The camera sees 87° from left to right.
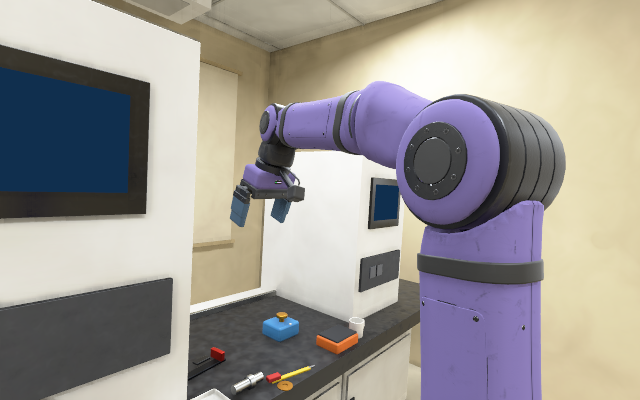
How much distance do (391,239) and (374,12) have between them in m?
2.293

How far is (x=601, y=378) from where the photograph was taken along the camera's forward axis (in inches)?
87.35

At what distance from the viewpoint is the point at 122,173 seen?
83.8cm

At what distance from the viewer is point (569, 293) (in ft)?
7.633

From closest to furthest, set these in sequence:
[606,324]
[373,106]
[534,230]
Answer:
[534,230] → [373,106] → [606,324]

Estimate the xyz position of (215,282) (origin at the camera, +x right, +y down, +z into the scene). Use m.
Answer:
(-1.215, 0.960, 3.938)

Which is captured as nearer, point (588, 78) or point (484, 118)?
point (484, 118)

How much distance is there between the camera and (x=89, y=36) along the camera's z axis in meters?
0.779

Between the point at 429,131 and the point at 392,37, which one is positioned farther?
the point at 392,37

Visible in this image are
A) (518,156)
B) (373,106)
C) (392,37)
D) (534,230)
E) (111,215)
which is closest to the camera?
(518,156)

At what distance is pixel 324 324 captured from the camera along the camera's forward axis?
1.711m

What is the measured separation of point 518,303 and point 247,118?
13.544 feet

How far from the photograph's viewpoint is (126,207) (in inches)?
33.61

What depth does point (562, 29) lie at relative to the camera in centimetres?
234.9

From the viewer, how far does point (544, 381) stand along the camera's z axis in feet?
7.941

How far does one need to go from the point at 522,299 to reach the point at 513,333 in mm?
25

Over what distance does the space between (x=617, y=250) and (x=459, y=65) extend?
5.697 ft

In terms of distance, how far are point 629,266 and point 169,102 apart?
273.6 centimetres

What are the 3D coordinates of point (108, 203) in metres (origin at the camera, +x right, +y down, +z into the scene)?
(-0.513, 0.009, 0.822)

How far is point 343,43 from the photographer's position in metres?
3.554

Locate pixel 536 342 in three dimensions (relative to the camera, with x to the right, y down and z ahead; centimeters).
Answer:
(16.4, 10.8, 25.7)

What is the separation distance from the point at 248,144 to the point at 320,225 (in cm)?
257.2

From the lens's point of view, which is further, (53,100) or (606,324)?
(606,324)
